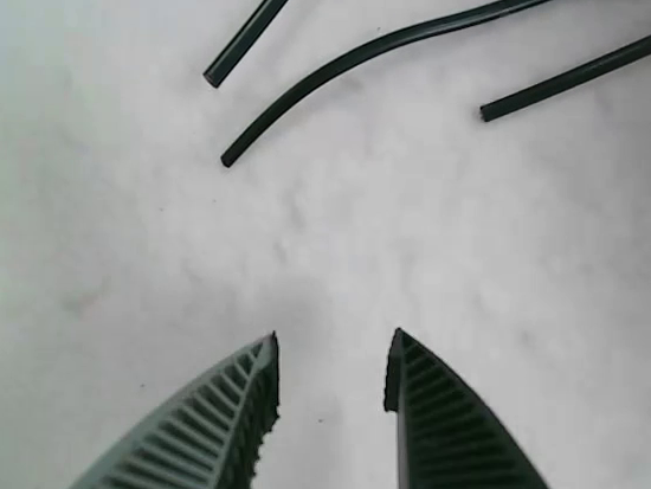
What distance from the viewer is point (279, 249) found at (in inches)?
5.85

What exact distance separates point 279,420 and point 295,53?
0.10 m

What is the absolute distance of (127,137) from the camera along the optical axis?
153 mm

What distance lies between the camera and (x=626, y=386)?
14.1cm

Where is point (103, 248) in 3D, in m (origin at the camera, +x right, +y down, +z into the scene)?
(-0.064, 0.001, 0.154)

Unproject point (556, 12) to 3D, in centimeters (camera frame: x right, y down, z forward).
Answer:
(5.9, -5.9, 14.2)

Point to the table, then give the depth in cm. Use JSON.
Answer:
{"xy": [110, 206], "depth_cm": 15.3}

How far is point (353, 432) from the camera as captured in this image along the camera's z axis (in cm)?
14.7

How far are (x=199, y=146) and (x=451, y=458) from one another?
0.10 metres

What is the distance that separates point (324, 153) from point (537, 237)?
60mm

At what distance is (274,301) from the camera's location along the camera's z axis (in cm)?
14.9

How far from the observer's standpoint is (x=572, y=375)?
0.467 feet

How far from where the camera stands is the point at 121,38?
6.02 inches

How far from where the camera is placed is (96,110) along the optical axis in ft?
0.50

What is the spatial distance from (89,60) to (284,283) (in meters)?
0.09
